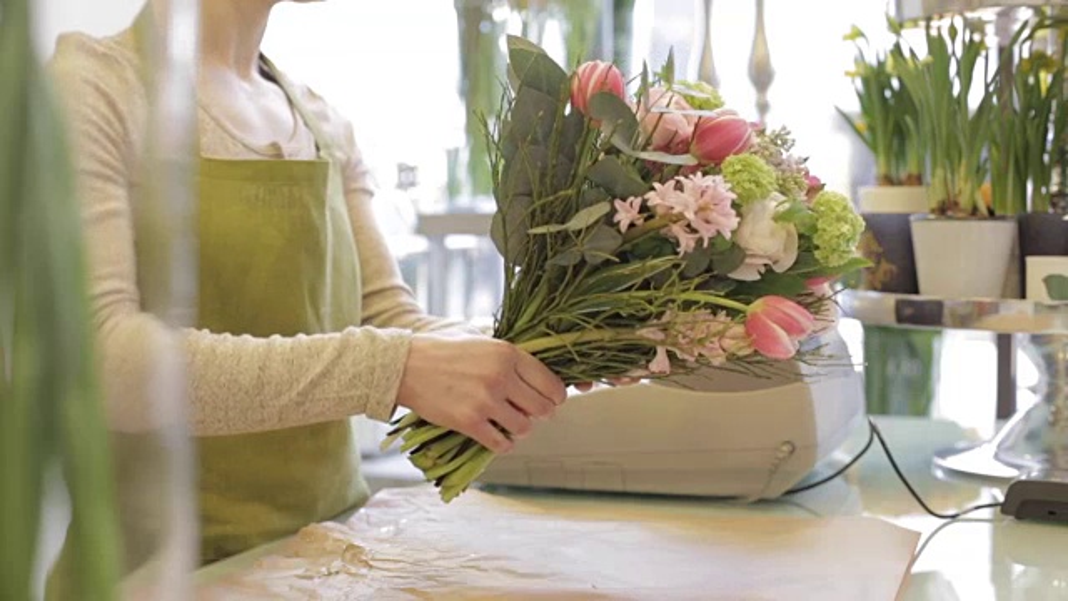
Operator: Out of the knit sweater near (204, 354) and the white flower pot near (967, 257), which is closer in?
Robot: the knit sweater
Operator: How far back from the lens is the bouquet near (644, 237) in m?
Robot: 1.79 metres
Operator: Which is the closer of the two, point (691, 132) or the display stand near (1027, 333)?
Robot: point (691, 132)
Operator: Need to know if point (558, 196) is further from the camera than point (334, 306). Return a boolean.
Robot: false
Operator: Between the display stand near (1027, 333) and the knit sweater near (204, 354), what's the distance in m?
Robot: 0.89 metres
Operator: Depth to the green apron near (264, 297), please. Measure in m.
Robot: 2.05 metres
Operator: Check: point (643, 271) nearer than 1 metre to camera? Return a boolean.
Robot: false
